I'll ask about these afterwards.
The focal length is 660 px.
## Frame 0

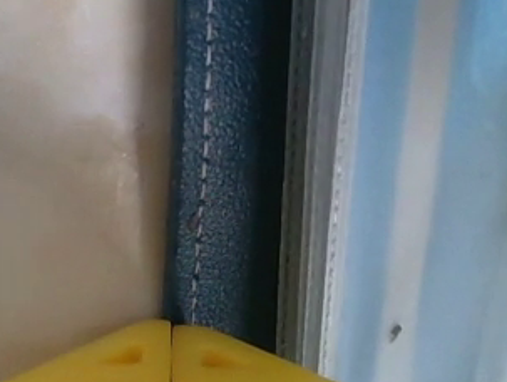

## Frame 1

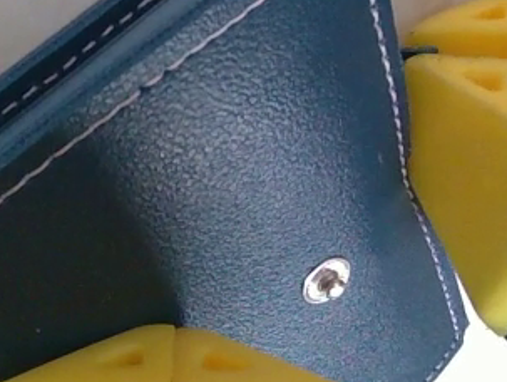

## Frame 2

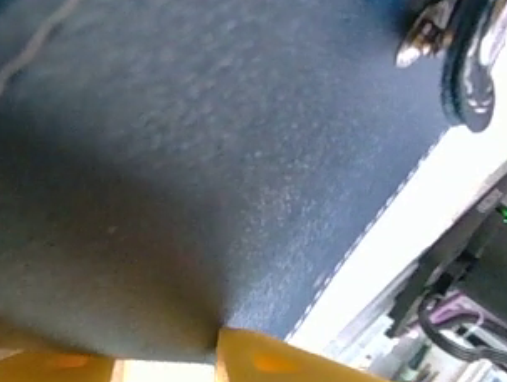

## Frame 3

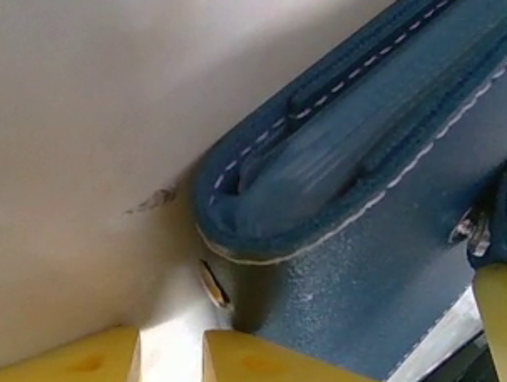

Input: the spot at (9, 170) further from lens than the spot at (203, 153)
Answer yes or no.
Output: No
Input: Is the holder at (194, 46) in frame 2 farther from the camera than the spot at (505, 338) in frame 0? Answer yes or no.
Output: No
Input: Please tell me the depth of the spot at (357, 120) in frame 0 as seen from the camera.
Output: Roughly 81 mm
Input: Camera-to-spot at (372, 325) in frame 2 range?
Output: Roughly 373 mm
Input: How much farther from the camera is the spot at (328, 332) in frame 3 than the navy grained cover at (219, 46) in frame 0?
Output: 22 mm
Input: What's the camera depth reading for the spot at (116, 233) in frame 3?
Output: Roughly 75 mm
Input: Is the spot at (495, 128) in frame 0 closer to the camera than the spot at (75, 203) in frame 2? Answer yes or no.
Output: No
